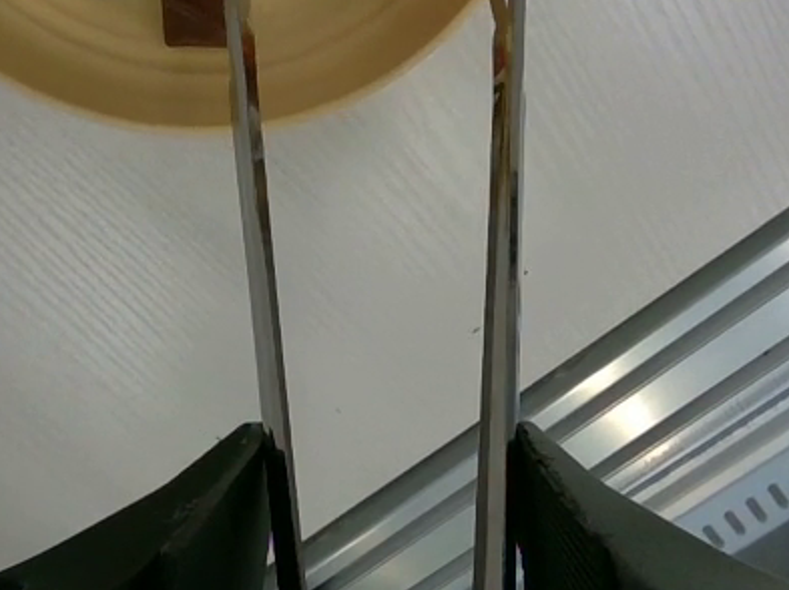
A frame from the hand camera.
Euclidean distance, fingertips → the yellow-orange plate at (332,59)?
12.9 centimetres
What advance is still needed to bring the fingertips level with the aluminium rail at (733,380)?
11.0 centimetres
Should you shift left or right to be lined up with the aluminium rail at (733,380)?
right
